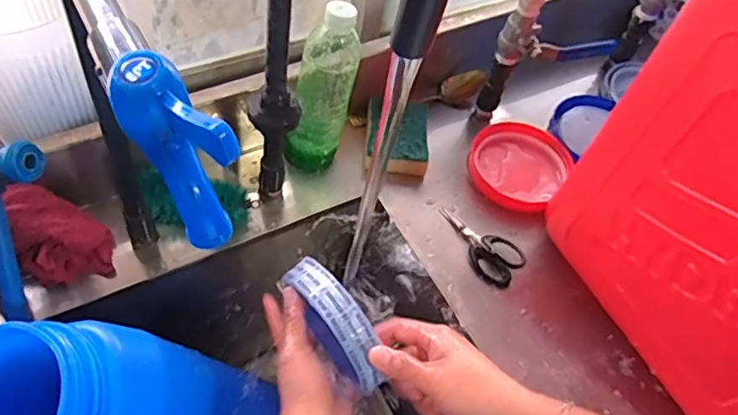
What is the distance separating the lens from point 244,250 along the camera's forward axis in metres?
0.652

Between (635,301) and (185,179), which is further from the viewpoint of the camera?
(635,301)

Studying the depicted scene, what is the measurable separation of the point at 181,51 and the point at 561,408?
0.564 metres

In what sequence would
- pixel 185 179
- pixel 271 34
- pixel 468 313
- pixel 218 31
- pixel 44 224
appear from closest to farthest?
pixel 185 179 → pixel 271 34 → pixel 44 224 → pixel 468 313 → pixel 218 31

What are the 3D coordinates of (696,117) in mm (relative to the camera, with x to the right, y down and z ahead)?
(239, -68, 447)

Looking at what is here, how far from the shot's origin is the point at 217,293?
659 millimetres

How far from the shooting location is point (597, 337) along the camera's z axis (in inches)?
24.67

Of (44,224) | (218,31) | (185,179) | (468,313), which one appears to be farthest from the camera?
(218,31)

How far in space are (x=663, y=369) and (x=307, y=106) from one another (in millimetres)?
426

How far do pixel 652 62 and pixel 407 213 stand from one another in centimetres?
30.0

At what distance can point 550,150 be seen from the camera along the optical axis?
745mm

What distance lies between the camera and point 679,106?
45.7 cm

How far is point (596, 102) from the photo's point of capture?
2.601ft

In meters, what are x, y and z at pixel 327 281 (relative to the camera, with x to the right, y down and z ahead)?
(-0.035, 0.059, 0.475)

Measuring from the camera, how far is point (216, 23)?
691mm

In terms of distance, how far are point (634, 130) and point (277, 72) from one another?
308 millimetres

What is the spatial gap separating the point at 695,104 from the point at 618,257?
0.563ft

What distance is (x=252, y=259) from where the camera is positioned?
64.8 centimetres

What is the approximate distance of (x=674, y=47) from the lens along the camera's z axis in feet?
1.486

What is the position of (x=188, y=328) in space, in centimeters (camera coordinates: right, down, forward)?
(-21.2, 14.0, 67.1)

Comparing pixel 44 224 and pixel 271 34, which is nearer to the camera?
pixel 271 34

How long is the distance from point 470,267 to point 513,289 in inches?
1.92

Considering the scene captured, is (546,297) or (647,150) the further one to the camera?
(546,297)
